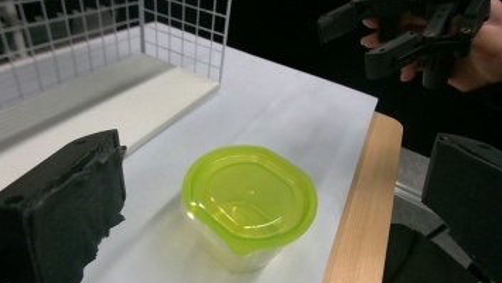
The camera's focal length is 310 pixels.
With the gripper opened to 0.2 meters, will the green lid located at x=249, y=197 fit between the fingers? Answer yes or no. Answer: Yes
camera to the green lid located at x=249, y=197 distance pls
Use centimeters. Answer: Depth: 25.1 centimeters.
